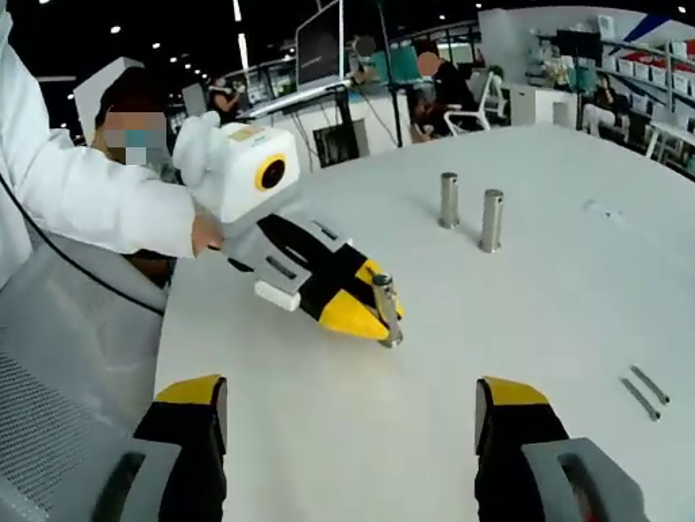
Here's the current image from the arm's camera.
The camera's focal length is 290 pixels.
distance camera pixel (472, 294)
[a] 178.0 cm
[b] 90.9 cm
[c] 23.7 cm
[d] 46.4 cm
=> c
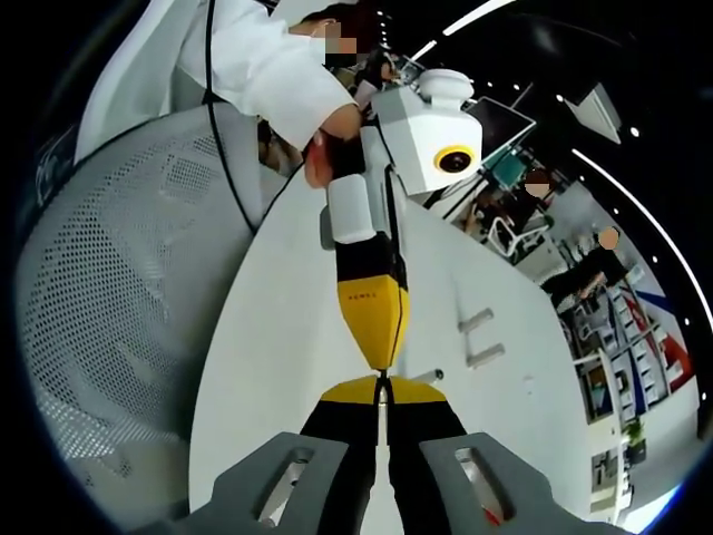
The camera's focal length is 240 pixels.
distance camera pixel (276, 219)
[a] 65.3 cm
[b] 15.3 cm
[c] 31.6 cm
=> c
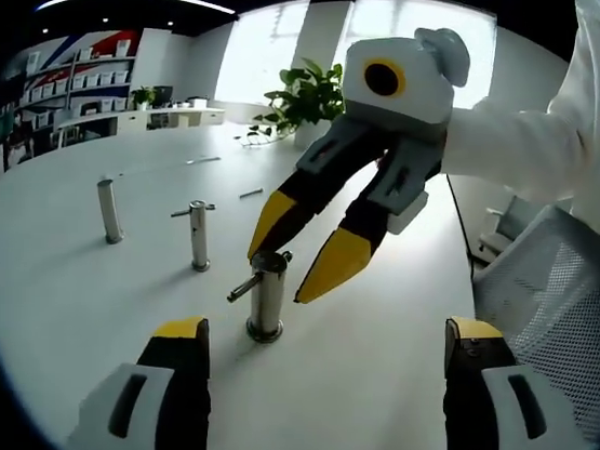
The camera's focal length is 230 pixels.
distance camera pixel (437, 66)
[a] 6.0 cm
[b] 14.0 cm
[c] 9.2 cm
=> c
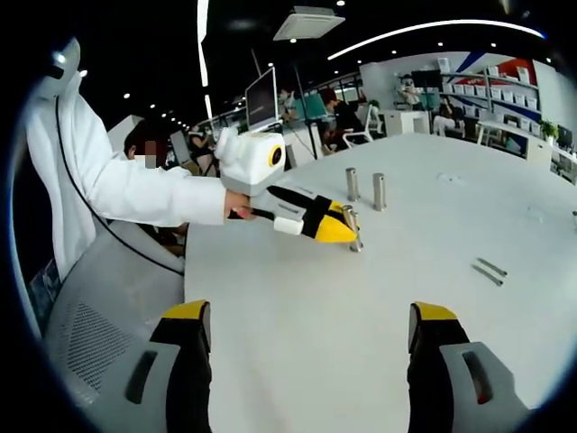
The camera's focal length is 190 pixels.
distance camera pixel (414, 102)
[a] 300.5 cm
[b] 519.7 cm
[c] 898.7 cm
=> a
